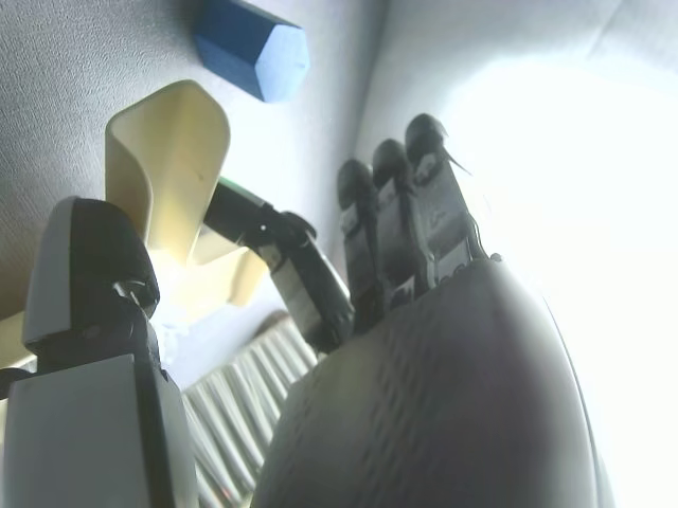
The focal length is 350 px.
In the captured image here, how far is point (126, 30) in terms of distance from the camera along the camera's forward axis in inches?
4.72

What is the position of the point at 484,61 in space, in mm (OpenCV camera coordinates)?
(78, -134, 224)

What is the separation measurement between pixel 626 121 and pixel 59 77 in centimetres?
26.2

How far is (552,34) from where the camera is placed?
0.191 m

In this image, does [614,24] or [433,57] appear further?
[433,57]

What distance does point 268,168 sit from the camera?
0.755 ft

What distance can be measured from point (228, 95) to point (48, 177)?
8.5 cm

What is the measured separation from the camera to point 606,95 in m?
0.192

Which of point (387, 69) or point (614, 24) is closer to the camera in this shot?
point (614, 24)

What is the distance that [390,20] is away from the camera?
246mm

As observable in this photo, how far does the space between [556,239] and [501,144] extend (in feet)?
0.285

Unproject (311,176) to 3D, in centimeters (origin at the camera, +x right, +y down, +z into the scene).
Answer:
(-4.1, -7.5, 27.9)

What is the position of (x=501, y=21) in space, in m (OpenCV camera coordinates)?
(0.082, -0.147, 0.204)

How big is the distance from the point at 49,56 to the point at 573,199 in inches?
11.10

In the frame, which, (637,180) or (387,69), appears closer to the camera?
(637,180)

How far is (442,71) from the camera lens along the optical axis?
9.60 inches

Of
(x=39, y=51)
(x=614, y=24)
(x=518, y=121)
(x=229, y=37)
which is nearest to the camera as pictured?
(x=39, y=51)

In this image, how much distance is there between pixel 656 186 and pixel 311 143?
222 millimetres

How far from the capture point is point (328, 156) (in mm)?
283

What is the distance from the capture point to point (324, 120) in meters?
0.253

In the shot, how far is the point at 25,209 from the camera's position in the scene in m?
0.124

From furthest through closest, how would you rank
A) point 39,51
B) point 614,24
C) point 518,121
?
point 518,121
point 614,24
point 39,51

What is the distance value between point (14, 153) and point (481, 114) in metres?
0.249
